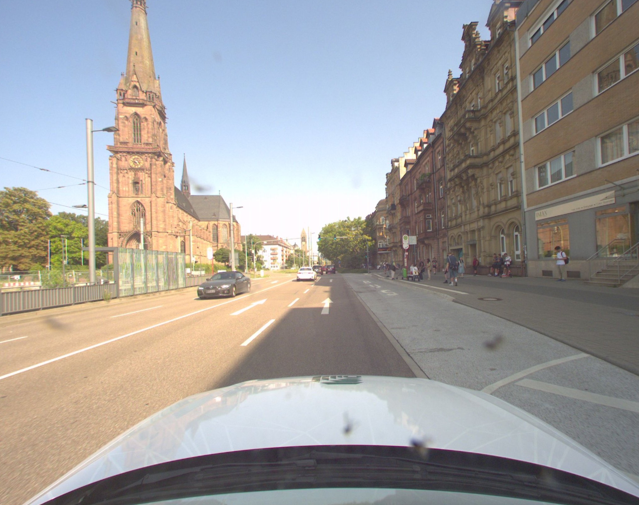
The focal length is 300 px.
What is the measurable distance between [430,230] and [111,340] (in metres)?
36.4

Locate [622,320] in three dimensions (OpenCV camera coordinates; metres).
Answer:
(6.39, 1.42, 6.10)

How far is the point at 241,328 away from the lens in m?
7.55

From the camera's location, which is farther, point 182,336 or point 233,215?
point 233,215

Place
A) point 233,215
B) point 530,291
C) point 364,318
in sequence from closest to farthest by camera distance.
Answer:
point 364,318 → point 530,291 → point 233,215

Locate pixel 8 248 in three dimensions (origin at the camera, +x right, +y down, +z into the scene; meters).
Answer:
(-55.61, -0.66, 57.08)

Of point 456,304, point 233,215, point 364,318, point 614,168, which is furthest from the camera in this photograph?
point 233,215

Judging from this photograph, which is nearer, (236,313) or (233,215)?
(236,313)

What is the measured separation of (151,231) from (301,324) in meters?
82.0

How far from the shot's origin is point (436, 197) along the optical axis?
36612mm

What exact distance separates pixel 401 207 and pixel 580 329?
4787 centimetres

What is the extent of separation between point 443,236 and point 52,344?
34356mm

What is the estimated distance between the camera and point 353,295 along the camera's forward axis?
1565cm

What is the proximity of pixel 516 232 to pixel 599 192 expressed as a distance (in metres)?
7.51

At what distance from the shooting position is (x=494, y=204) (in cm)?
2338

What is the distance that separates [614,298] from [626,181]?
704 centimetres

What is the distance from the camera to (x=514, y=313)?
7474 mm

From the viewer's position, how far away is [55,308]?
12817 millimetres

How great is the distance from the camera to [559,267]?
50.9 ft

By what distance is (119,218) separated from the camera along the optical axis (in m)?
79.1

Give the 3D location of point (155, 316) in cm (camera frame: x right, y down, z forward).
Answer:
(-550, 213, 1047)

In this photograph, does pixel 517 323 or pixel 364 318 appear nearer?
pixel 517 323

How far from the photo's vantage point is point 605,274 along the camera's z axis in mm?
12546
